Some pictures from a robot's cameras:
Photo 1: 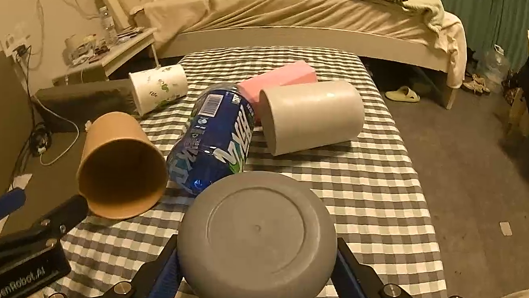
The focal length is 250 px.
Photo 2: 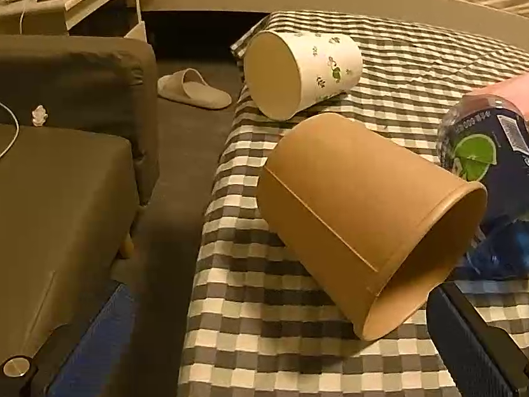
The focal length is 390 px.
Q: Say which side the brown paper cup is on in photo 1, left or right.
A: left
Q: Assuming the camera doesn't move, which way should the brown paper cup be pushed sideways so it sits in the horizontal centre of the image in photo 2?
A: left
